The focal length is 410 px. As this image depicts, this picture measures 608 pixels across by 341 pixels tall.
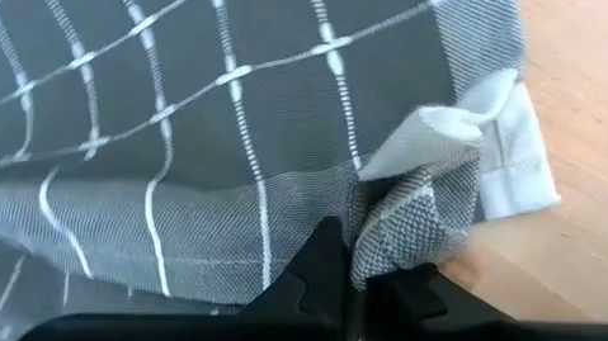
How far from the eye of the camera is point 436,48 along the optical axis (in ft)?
0.44

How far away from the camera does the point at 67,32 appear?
18.1 cm

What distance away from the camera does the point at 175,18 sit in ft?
0.54

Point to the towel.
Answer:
(406, 223)

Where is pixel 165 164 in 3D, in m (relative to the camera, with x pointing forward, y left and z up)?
(0.157, 0.053, 0.002)

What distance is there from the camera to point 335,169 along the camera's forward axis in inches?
5.39

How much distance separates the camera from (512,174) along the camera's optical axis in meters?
0.13

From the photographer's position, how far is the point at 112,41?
6.88 inches

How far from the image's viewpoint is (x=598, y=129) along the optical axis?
0.13m

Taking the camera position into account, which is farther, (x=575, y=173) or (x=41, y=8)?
(x=41, y=8)

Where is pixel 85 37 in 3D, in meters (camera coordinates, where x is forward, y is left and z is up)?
(0.178, 0.096, 0.059)

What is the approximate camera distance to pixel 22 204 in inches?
6.09

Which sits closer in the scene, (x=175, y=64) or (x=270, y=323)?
(x=270, y=323)

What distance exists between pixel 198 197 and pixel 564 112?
12.4 centimetres

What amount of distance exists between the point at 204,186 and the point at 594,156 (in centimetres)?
12.8

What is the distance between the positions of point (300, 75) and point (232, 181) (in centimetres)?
4.5

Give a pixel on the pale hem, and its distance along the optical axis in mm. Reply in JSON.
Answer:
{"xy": [494, 155], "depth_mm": 127}

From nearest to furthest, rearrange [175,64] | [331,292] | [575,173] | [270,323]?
[270,323]
[331,292]
[575,173]
[175,64]

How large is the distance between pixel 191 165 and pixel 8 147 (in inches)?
3.81
